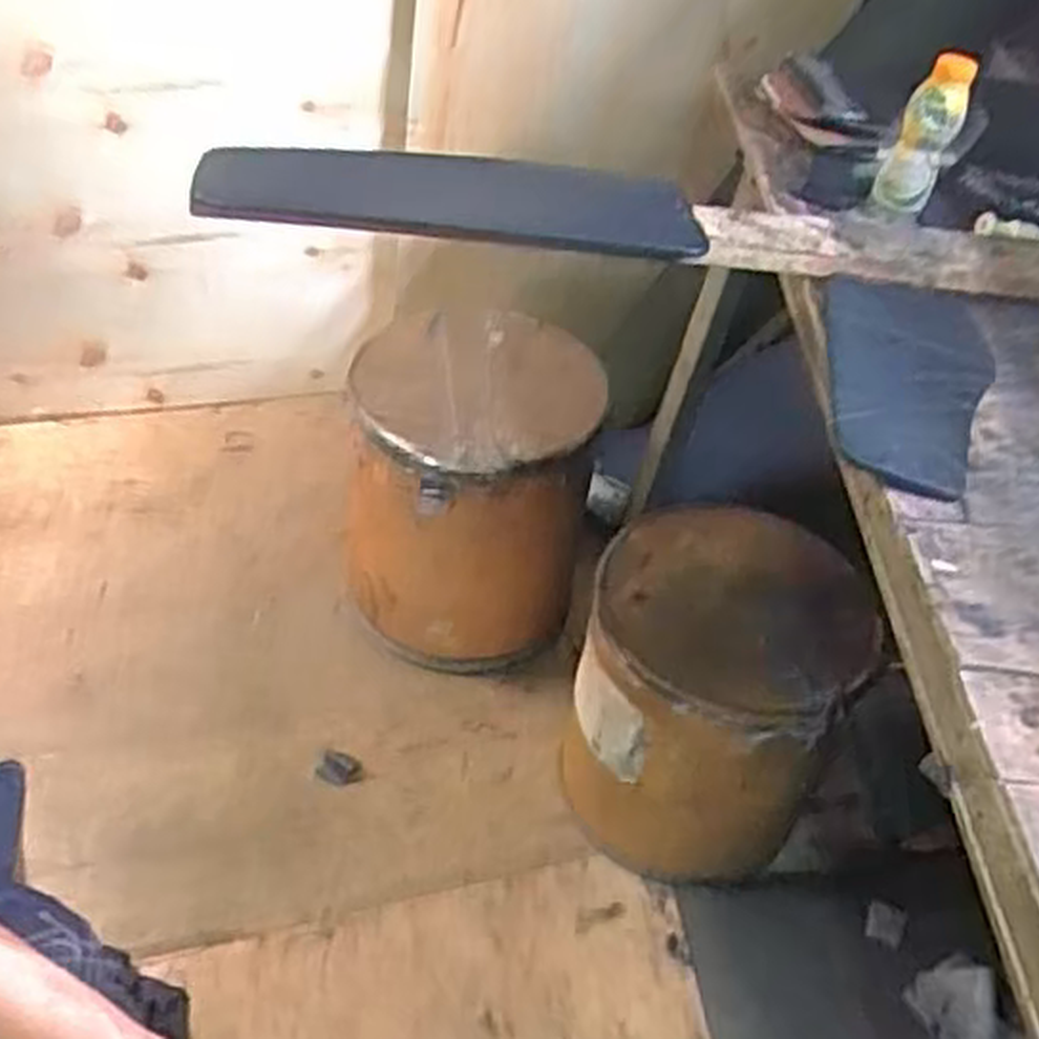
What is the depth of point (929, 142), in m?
1.141
